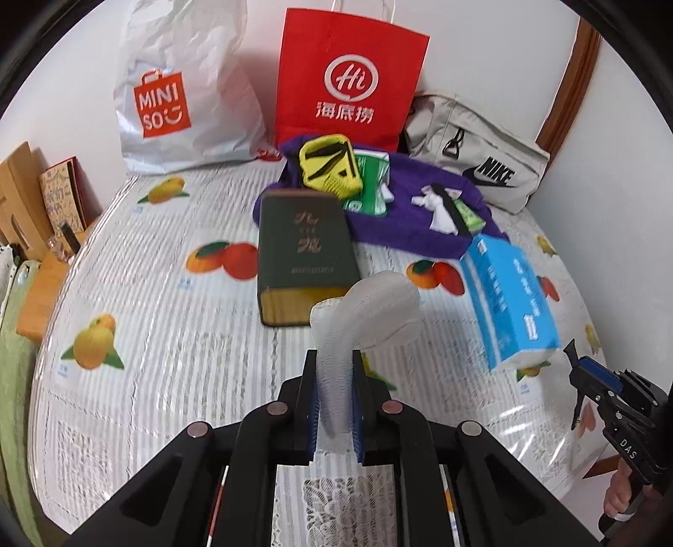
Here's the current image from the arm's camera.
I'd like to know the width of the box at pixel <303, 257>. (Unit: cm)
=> Just about 7.7cm.
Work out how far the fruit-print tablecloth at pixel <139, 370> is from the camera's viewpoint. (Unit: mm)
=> Around 174mm.
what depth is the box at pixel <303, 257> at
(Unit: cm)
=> About 19.5cm.
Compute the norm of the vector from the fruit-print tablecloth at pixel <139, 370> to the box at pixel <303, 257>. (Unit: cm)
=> 17.8cm or so.
